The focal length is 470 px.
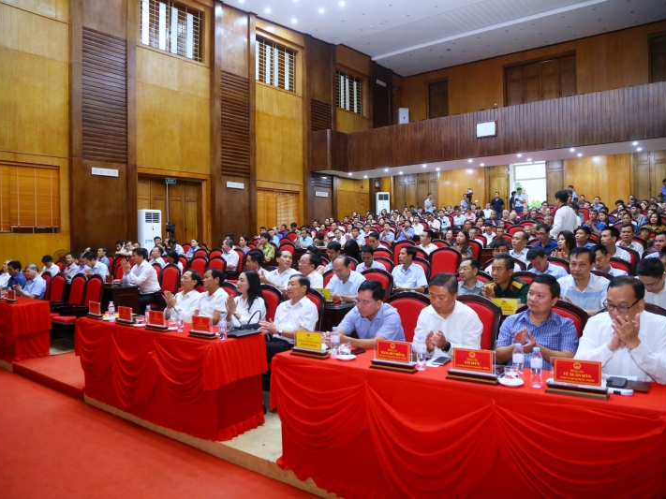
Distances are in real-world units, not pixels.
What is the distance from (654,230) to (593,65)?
10221 mm

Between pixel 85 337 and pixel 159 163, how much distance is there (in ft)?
23.8

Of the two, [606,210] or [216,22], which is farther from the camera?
[216,22]

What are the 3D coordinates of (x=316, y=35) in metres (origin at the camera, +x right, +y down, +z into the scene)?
(-0.48, -6.13, 13.33)

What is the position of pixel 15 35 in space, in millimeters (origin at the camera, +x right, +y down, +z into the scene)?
(-5508, -3724, 8257)

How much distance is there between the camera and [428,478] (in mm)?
1826

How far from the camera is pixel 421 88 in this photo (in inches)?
668

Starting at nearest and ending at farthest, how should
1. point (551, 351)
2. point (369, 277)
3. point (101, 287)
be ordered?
1. point (551, 351)
2. point (369, 277)
3. point (101, 287)

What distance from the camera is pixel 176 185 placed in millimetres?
10846

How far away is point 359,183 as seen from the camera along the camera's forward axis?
633 inches

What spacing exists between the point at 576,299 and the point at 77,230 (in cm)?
872

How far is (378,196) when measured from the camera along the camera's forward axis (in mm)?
16535

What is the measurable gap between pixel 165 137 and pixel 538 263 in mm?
8824

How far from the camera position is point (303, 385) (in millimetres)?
2277

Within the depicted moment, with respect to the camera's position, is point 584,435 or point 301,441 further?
point 301,441

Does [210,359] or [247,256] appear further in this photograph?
[247,256]

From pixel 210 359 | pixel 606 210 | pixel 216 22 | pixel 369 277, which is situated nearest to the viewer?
pixel 210 359

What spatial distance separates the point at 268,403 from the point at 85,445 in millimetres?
1191

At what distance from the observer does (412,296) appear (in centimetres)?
317

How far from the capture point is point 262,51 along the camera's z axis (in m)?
12.5

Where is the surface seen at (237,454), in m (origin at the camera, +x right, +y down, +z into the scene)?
(-0.54, 1.16, 2.65)

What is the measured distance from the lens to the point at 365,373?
6.75 ft

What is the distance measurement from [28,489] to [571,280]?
3549 mm
